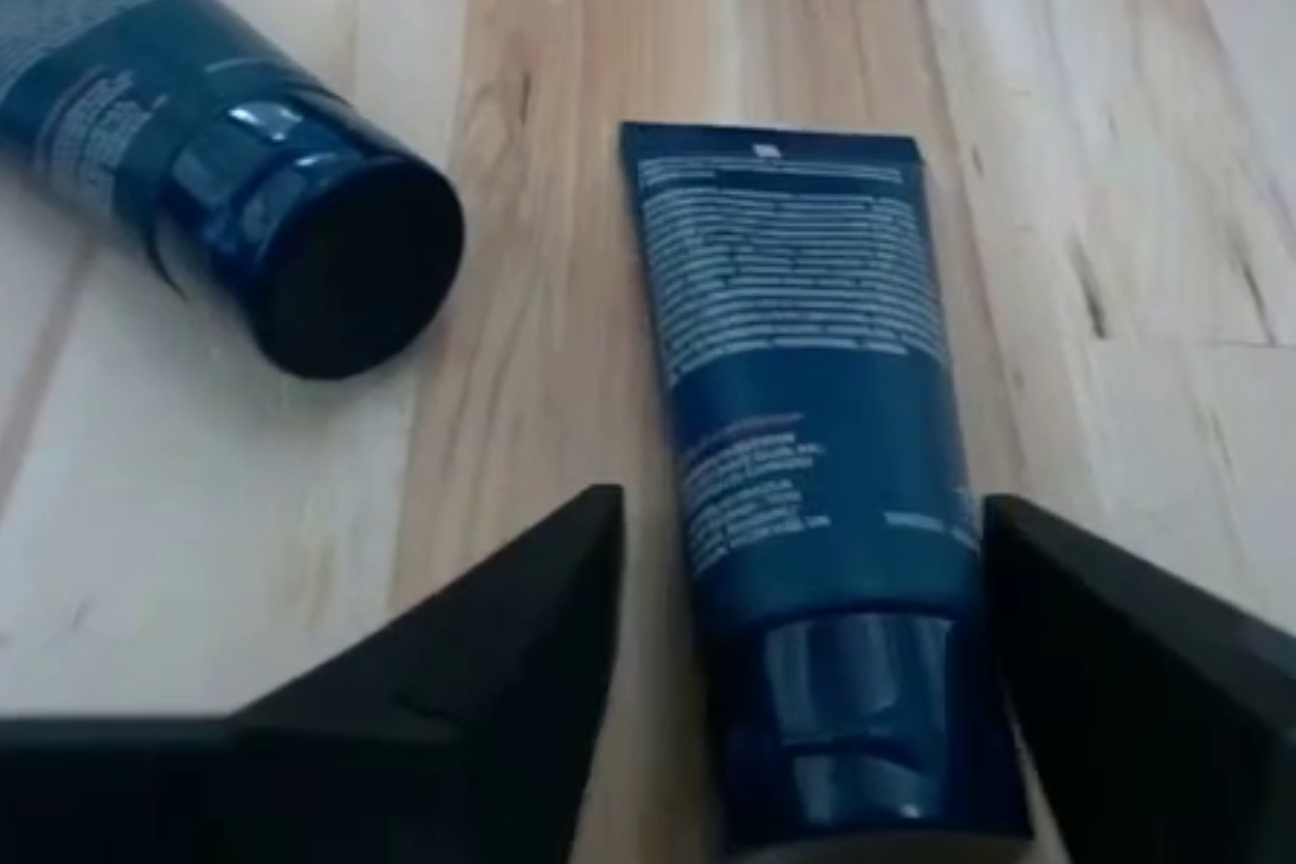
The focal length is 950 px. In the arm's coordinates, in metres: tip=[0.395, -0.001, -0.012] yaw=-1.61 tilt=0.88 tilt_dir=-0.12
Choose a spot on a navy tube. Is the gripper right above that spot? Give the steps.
Navy tube: at (801, 447)
Where the gripper would land: (805, 530)
Error right in the image ≈ -0.003 m
Error up in the image ≈ 0.003 m
Image right, in the arm's axes = (cos(yaw), sin(yaw)) = (cos(-1.61), sin(-1.61)) = (-0.039, -0.999)
Image up, in the arm's axes = (-sin(yaw), cos(yaw)) = (0.999, -0.039)
Move = error right × image right + error up × image up = -0.003 × (-0.039, -0.999) + 0.003 × (0.999, -0.039) = (0.003, 0.003) m
Goal = tip + move = (0.395, -0.001) + (0.003, 0.003) = (0.398, 0.002) m
Distance to move = √(0.003² + 0.003²) = 0.004 m
Lined up (within 0.02 m)? 0.004 < 0.02, so yes
